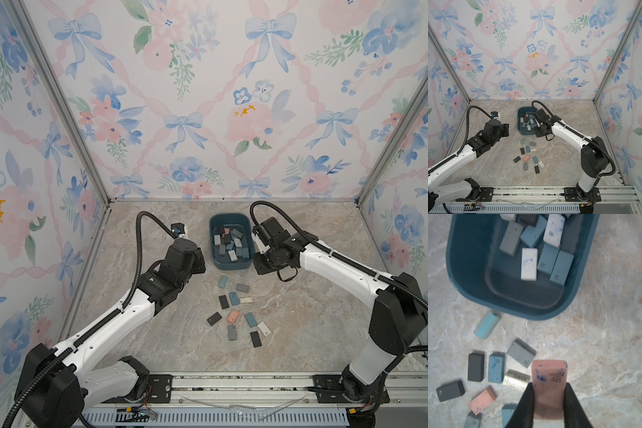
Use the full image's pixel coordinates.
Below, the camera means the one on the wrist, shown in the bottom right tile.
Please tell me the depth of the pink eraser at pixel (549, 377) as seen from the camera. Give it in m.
roughly 0.082m

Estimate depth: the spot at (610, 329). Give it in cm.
roughly 18.5cm

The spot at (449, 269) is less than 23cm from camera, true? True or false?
true

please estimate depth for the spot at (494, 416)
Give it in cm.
roughly 23.4cm

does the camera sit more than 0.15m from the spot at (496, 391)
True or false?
true

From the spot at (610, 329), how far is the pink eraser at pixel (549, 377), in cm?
roughly 15.6cm

